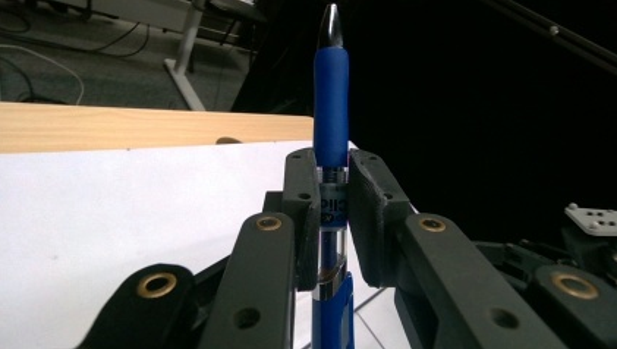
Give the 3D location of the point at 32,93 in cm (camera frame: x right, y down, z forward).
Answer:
(-105.4, -31.2, 120.1)

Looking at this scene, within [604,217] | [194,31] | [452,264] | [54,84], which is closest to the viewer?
[452,264]

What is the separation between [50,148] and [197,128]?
0.174 metres

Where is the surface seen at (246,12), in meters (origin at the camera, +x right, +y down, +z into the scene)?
(-0.330, -0.870, 1.691)

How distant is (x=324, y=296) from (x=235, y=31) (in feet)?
8.702

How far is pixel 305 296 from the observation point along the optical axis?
0.304 m

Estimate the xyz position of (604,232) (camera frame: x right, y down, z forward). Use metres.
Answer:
(0.247, 0.048, 0.263)

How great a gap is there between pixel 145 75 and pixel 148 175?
1.587 m

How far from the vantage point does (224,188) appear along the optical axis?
1.170ft

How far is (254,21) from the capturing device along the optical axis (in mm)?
1719

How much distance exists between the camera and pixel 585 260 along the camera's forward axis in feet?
0.902

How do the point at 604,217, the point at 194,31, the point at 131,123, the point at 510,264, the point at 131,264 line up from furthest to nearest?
the point at 194,31 > the point at 131,123 > the point at 510,264 > the point at 604,217 > the point at 131,264

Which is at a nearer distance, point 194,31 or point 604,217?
point 604,217

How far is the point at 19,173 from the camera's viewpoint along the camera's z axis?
258 millimetres

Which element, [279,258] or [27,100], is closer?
[279,258]

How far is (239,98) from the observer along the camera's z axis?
4.991 ft

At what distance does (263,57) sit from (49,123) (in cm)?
114.0

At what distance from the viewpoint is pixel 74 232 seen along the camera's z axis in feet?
0.802

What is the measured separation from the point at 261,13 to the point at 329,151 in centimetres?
184.3

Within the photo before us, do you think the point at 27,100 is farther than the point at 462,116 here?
Yes

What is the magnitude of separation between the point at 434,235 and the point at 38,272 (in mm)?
262

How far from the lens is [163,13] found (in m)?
1.497

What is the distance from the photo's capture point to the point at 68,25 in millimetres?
1620
